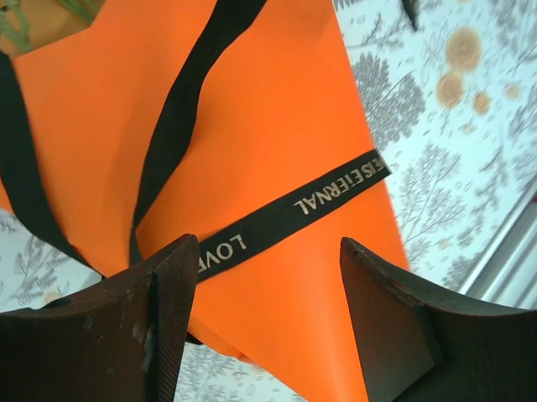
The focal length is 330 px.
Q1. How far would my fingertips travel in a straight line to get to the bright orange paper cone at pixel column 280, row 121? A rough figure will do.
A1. 0.11 metres

